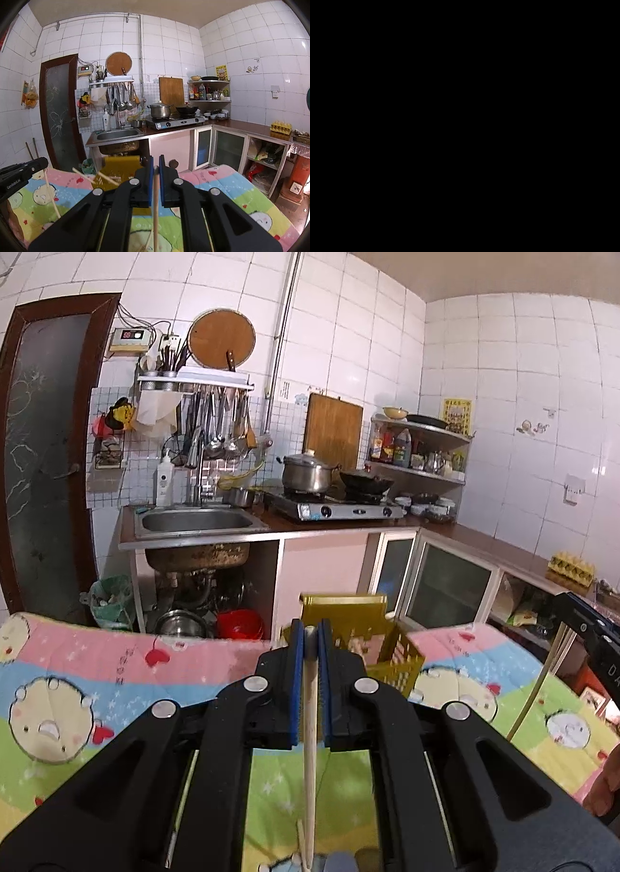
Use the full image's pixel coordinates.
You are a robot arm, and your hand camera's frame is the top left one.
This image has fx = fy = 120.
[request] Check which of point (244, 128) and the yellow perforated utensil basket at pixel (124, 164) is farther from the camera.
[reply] point (244, 128)
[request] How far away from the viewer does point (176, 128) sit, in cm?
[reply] It's roughly 132.6 cm from the lens.
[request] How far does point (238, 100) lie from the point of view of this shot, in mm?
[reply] Estimated at 1542 mm.
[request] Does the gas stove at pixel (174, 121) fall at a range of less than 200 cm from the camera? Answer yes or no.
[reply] yes
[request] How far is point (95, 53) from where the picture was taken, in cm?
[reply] I'd say 128.4 cm.
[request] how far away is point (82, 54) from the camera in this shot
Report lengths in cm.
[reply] Depth: 120.5 cm.
